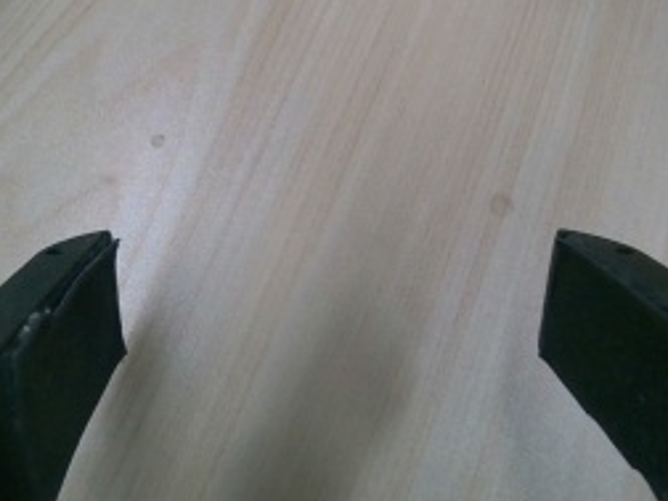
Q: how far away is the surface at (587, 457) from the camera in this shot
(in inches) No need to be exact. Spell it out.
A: Five inches.
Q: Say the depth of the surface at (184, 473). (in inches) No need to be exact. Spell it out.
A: Four inches.
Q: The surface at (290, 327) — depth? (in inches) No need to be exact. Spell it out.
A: Five inches.
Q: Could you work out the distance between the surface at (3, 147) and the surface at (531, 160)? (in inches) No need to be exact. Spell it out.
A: Five inches.
